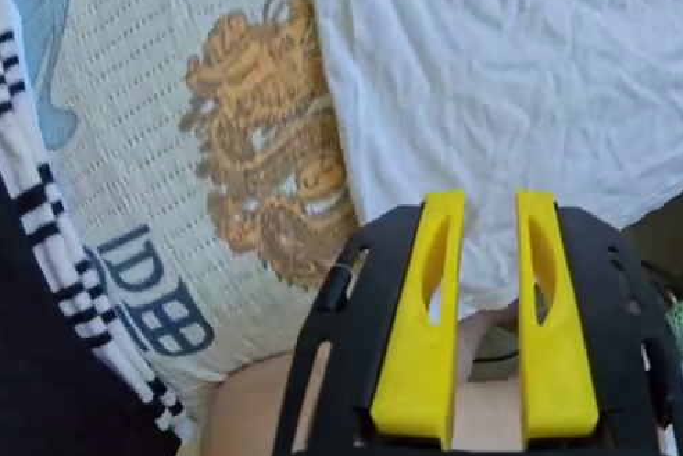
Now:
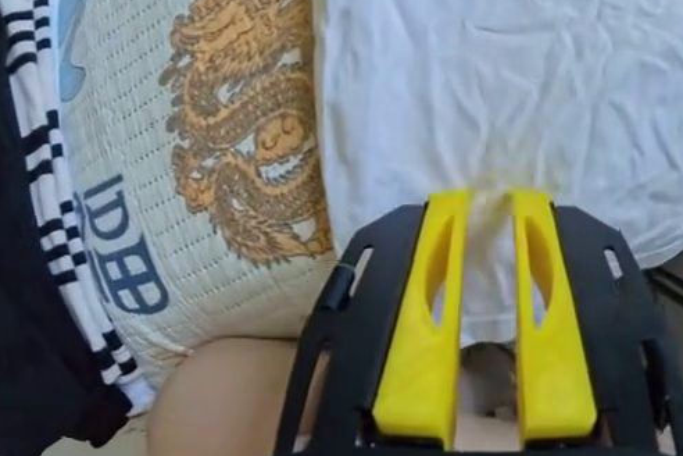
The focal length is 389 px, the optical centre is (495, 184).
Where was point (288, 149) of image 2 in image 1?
[329, 186]
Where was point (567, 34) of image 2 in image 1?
[549, 73]
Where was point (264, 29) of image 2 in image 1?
[291, 73]
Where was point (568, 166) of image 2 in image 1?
[549, 176]
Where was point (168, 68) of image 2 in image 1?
[189, 114]
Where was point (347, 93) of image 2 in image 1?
[379, 129]
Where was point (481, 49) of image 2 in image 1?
[486, 89]
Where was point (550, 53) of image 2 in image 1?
[537, 90]
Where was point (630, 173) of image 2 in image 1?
[591, 175]
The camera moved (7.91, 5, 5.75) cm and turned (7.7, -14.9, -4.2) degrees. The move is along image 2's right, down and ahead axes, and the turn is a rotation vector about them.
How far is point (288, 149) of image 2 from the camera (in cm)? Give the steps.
Match in image 1: (329, 186)
Lens distortion: too large to triangulate
Depth: about 22.1 cm
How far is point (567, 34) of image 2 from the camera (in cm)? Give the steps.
Match in image 1: (549, 73)
Lens distortion: too large to triangulate
Depth: about 22.4 cm
